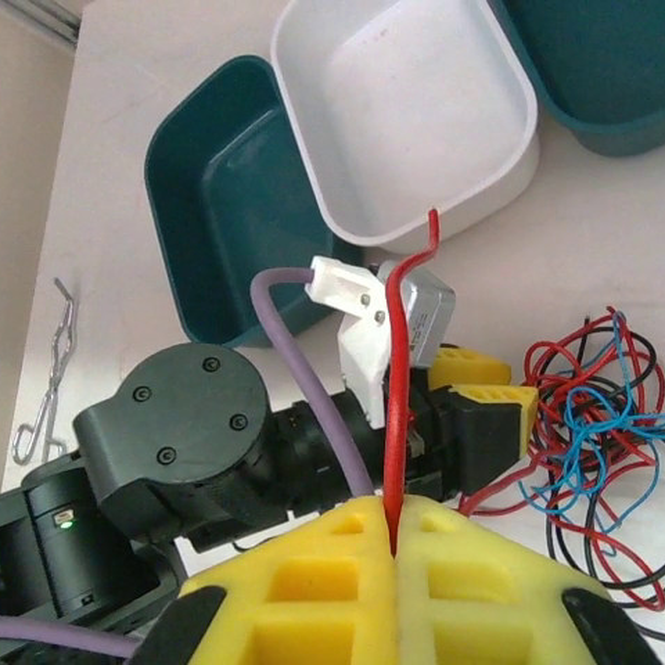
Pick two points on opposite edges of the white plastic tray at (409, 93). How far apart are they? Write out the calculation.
Real size: about 16.9 cm
Opposite edges: (299, 144), (522, 67)
Apparent size = sqrt((522 - 299)^2 + (144 - 67)^2) = 236 px
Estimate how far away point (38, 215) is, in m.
0.754
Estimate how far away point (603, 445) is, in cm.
32.5
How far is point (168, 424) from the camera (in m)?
0.196
